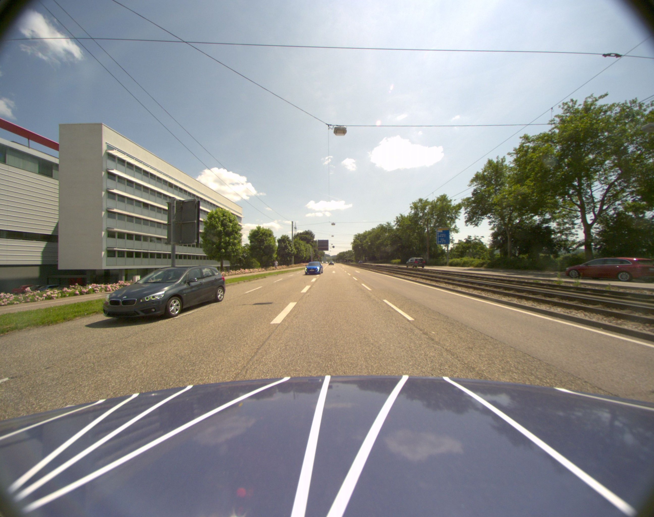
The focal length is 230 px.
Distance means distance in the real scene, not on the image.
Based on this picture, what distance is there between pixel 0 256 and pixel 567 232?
8302cm

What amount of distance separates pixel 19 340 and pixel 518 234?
42710 millimetres

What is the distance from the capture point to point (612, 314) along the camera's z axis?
6.65 metres

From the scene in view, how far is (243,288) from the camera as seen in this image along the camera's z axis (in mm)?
15276

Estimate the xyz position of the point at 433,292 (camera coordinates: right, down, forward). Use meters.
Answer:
(5.00, 1.52, 10.94)

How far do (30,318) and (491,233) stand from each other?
46322mm

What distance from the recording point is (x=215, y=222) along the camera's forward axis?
2629 centimetres

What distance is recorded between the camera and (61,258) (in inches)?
1848

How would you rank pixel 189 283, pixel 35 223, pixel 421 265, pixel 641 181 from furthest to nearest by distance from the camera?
pixel 35 223, pixel 421 265, pixel 641 181, pixel 189 283

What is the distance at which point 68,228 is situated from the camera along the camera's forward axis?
39020 mm

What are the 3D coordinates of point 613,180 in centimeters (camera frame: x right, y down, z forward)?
(2828, -801, 2279)

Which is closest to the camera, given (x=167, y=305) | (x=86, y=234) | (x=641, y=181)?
(x=167, y=305)

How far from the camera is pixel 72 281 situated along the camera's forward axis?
48859mm

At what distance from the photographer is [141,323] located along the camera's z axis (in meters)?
6.89

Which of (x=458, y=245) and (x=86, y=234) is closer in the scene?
(x=86, y=234)

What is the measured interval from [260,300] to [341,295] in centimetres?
378

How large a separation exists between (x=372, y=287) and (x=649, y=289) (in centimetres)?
1239

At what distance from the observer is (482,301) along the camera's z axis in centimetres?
841

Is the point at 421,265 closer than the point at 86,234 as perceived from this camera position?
Yes

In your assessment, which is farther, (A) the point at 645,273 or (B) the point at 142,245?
(B) the point at 142,245

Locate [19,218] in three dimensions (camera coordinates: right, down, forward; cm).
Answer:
(-5485, -762, 4082)

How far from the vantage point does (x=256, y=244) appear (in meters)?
38.6

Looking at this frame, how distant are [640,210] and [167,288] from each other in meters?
36.4
